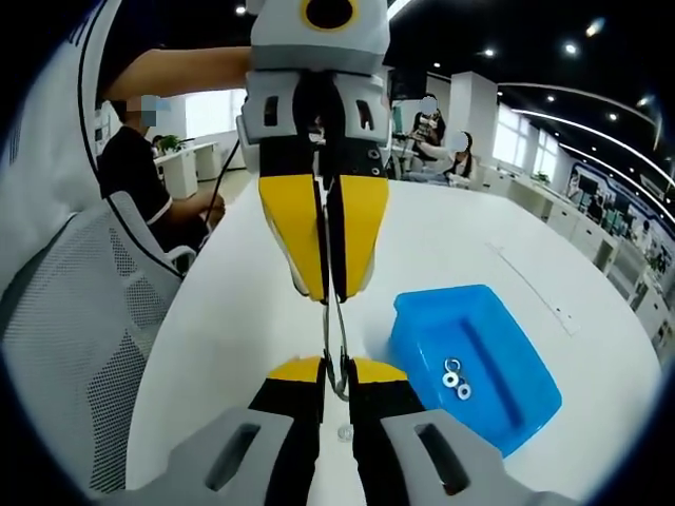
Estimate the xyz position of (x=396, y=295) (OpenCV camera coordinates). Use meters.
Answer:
(0.070, 0.047, 0.270)

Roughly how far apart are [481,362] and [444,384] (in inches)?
2.28

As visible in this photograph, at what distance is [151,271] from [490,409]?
0.420 meters

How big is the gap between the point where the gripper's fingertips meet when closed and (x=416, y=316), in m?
0.108

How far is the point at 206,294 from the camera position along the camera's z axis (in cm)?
24.1

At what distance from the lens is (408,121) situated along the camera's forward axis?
63.00 inches

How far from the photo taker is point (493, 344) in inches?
7.31

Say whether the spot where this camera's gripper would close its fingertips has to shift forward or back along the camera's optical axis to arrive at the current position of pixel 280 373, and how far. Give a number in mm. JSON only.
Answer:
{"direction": "back", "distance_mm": 43}

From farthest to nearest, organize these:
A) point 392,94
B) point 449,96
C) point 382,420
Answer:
point 449,96, point 392,94, point 382,420

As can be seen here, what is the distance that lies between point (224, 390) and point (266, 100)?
21.2cm

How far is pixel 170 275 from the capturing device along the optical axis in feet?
0.805

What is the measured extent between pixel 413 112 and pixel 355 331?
2.025m

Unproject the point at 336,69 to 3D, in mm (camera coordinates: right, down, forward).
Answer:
(-2, -111, 95)

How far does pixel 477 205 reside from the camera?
66.3cm

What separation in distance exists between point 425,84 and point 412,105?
259mm

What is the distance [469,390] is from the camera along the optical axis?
0.502 feet

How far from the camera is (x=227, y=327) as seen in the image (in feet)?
0.678

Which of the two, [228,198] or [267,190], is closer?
[267,190]

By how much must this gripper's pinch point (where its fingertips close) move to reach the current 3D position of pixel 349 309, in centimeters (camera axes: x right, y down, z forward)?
(0.7, -0.4, 12.1)

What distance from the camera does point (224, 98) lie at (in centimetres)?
312.8

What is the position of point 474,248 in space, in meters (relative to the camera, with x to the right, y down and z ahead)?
(0.269, -0.020, 0.390)

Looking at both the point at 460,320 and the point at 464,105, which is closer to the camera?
the point at 460,320

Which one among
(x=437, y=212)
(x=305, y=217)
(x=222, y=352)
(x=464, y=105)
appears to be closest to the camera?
(x=305, y=217)

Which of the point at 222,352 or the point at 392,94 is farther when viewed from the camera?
the point at 392,94

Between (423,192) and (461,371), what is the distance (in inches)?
24.98

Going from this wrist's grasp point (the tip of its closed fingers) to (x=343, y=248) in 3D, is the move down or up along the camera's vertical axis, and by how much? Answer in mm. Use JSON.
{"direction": "up", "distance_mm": 65}

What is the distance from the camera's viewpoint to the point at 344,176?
83 millimetres
